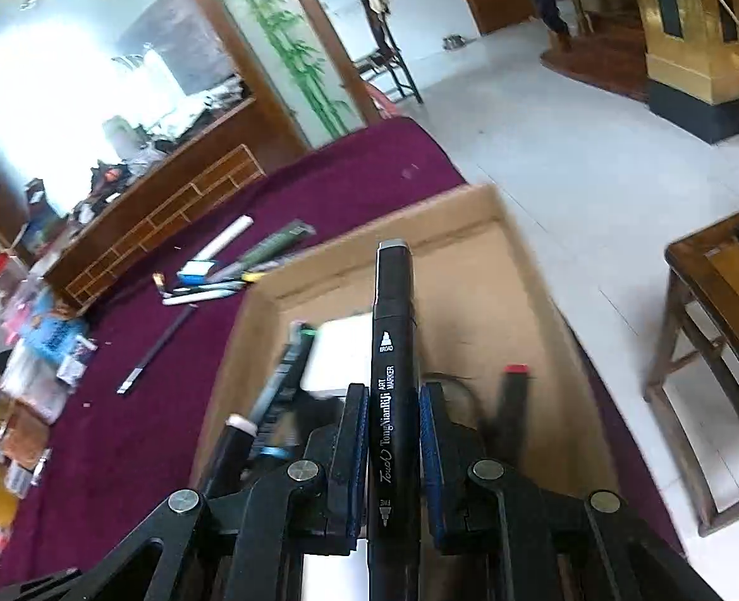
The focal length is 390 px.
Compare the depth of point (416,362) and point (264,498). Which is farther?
point (416,362)

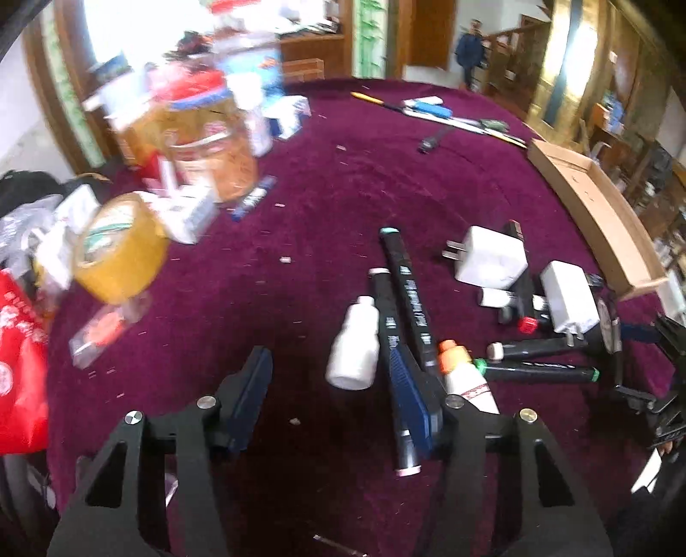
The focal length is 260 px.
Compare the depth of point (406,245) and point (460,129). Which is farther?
point (460,129)

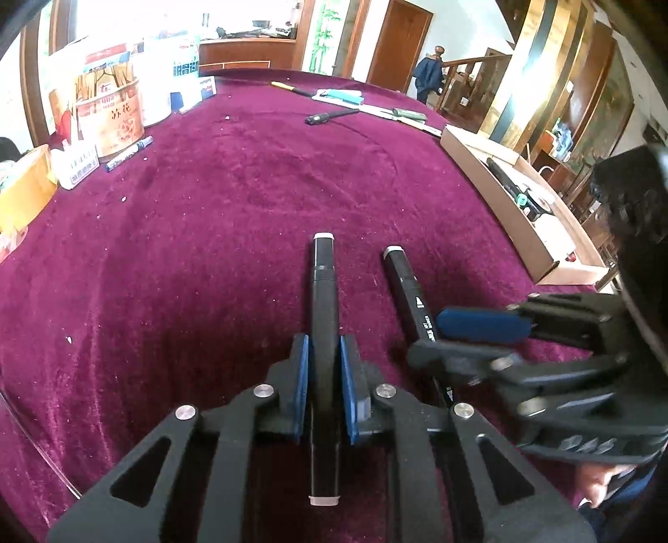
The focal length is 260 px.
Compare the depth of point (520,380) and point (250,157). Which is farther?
point (250,157)

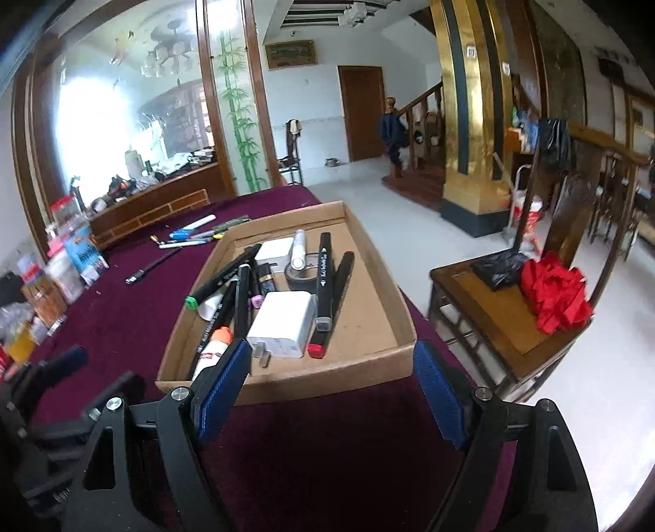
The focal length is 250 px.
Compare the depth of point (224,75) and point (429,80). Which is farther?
point (429,80)

